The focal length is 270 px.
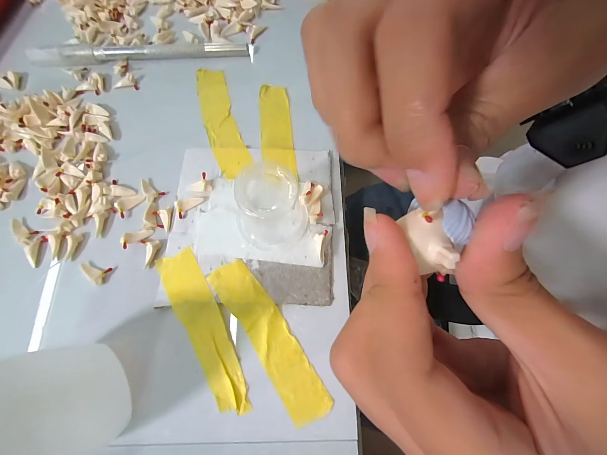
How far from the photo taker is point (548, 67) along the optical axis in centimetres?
7.1

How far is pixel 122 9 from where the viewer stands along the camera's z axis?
0.199 m

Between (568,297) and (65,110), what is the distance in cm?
34.9

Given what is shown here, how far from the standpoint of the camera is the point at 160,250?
0.482 feet

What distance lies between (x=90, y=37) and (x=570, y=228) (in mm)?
360

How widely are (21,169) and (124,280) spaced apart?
9.7 cm

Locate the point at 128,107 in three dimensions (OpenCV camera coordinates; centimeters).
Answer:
(-11.7, -8.1, 17.9)

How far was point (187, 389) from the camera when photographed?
0.418ft

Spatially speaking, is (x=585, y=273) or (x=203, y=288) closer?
(x=203, y=288)

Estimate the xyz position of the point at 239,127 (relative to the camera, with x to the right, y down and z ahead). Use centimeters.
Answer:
(-4.2, -6.5, 17.3)

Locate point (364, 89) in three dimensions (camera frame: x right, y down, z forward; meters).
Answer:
(0.017, -0.038, 0.074)

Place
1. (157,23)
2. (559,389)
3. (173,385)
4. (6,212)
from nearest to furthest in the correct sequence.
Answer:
(559,389)
(173,385)
(6,212)
(157,23)

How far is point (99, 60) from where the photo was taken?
0.605 ft

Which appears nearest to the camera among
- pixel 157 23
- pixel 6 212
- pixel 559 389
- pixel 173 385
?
pixel 559 389

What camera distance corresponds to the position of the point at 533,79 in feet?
0.240

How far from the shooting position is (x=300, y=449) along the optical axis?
4.71 inches

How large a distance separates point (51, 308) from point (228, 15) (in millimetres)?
223

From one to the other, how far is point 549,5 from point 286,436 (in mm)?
178

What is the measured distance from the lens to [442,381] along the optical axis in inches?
2.55

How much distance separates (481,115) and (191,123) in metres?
0.163

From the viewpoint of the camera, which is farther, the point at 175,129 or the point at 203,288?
the point at 175,129

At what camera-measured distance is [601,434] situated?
0.064 metres

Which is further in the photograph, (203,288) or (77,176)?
(77,176)
